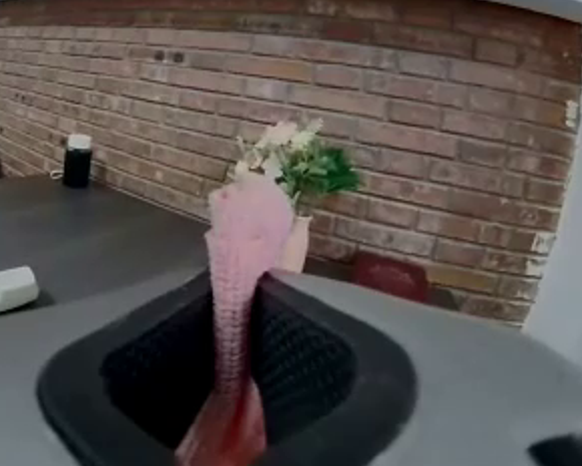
Q: What's the camera depth reading for the spot at (498,89), in centimetres? Leave out the unit.
A: 59.6
Q: What's the camera depth reading for the spot at (251,310), in centimetres? Leave out the unit.
A: 10.6
Q: What's the camera depth reading for the spot at (117,95), in centimetres? Leave out the unit.
A: 78.7
